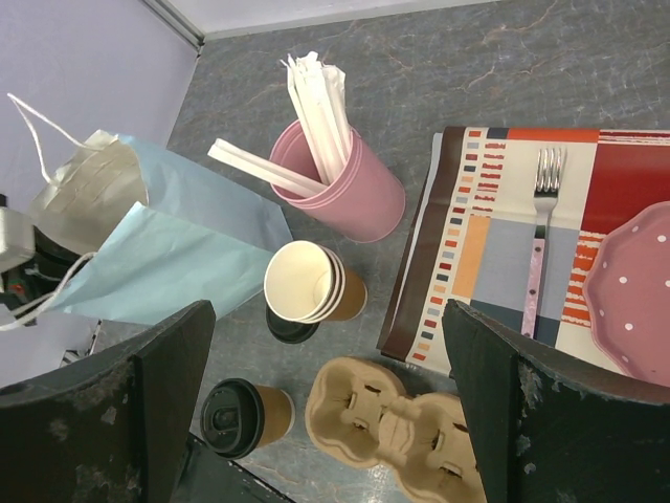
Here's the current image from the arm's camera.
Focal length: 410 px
Which is farther away in this picture, point <66, 410> or point <581, 293>? Format: JSON

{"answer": "point <581, 293>"}

Range to point <267, 352> (mm)? Format: JSON

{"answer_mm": 583}

Find the depth of point <645, 69>. (Unit: mm) Format: JSON

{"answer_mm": 439}

I need to know: is point <179, 129> nearer the camera than point <262, 439> is? Format: JSON

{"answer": false}

